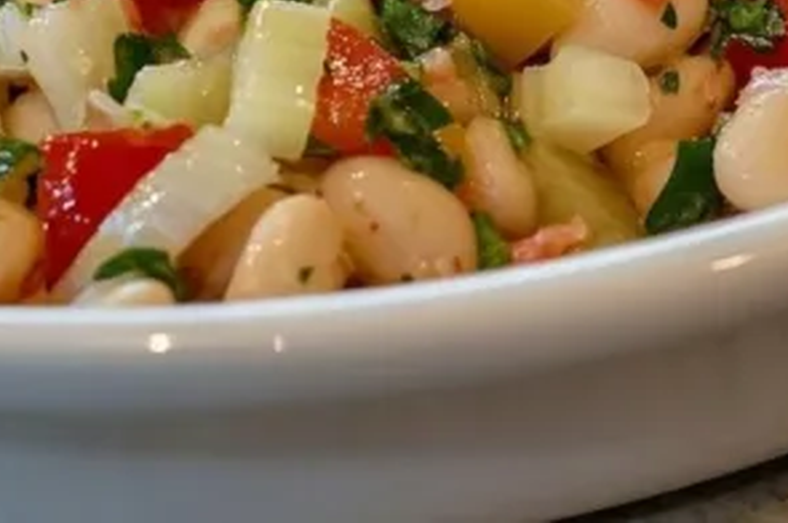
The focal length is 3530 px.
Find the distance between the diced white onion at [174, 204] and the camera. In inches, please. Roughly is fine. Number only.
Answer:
12
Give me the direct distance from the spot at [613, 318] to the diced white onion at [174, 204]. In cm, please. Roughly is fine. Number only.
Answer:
4
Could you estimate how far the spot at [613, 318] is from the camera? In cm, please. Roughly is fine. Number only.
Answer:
27
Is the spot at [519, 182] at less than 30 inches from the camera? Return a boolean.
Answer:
True
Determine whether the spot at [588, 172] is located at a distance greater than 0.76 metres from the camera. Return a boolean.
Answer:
False
